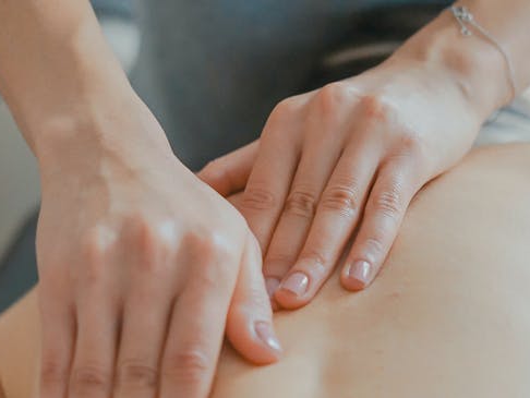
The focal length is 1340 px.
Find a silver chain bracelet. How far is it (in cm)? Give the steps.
Location: (466, 31)
Opposite edges: (456, 5), (516, 96)
Apparent size = √((516 - 456)² + (96 - 5)²) = 109 px
Real size ≈ 5.5 cm
Depth = focal length · real size / apparent size = 1340 · 5.5 / 109 = 67.6 cm
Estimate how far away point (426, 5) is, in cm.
76.5
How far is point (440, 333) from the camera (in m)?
0.507
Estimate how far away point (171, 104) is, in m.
0.813
